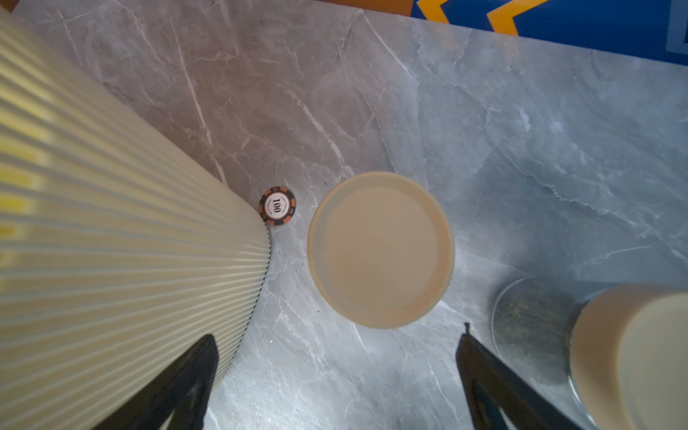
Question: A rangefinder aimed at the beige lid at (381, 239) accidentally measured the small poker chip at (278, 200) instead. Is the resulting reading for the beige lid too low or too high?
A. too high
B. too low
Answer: A

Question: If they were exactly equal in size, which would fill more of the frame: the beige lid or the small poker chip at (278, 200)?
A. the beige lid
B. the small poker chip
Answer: A

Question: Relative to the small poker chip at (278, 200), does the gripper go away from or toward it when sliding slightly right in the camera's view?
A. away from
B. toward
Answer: A

